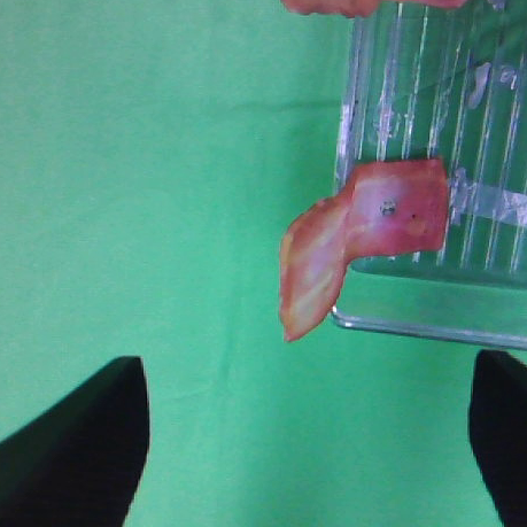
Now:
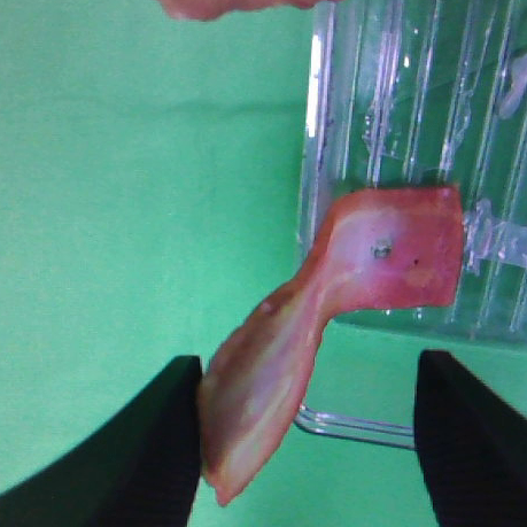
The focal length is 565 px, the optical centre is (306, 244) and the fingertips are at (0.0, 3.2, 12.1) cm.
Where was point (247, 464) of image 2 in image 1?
[304, 319]
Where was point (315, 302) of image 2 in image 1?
[345, 233]
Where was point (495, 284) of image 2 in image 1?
[472, 233]
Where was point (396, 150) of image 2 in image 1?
[397, 134]
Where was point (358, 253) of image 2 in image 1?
[371, 211]
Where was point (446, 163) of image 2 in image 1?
[432, 143]
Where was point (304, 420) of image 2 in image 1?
[337, 319]
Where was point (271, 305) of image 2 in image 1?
[324, 203]
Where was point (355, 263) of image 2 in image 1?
[369, 219]
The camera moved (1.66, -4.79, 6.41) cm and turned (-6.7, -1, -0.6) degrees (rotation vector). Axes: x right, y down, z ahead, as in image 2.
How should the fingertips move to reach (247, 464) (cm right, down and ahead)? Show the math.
Match in image 1: (304, 319)
Lens distortion: small
Without the rotation = (304, 319) rotated by (6.7, 1, 0.6) degrees = (313, 253)
Shift in y = 253 - 464 = -211 px
Pixels from centre = 253 - 244 = 9 px
Depth = (focal length · move down - pixels from centre · move ahead) / shift = (565 · (-4.79) - 9 · 6.41) / (-211) = (-2706.35 - 57.69) / (-211) = -2764.04 / (-211) = 13.1 cm
Right of the camera = (x - centre x) · depth / focal length = (247 - 306) · 13.1 / 565 = -1.4 cm
Down from the camera = (y - centre y) · depth / focal length = (464 - 244) · 13.1 / 565 = 5.1 cm
Offset = (right, down, depth) - fingertips = (-1.4, 5.1, 13.1) - (0.0, 3.2, 12.1) = (-1.4, 1.9, 1.0) cm
Would closing now pinch that exact spot? no
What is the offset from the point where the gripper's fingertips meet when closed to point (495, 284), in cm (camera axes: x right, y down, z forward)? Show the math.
Match in image 1: (472, 233)
Lens distortion: small
Without the rotation = (472, 233) rotated by (6.7, 1, 0.6) degrees = (485, 168)
Shift in y = 168 - 284 = -116 px
Pixels from centre = 168 - 244 = -76 px
Depth = (focal length · move down - pixels from centre · move ahead) / shift = (565 · (-4.79) - (-76) · 6.41) / (-116) = (-2706.35 - (-487.16)) / (-116) = -2219.19 / (-116) = 19.1 cm
Right of the camera = (x - centre x) · depth / focal length = (495 - 306) · 19.1 / 565 = 6.4 cm
Down from the camera = (y - centre y) · depth / focal length = (284 - 244) · 19.1 / 565 = 1.4 cm
Offset = (right, down, depth) - fingertips = (6.4, 1.4, 19.1) - (0.0, 3.2, 12.1) = (6.4, -1.8, 7.0) cm
Would closing now pinch that exact spot? no
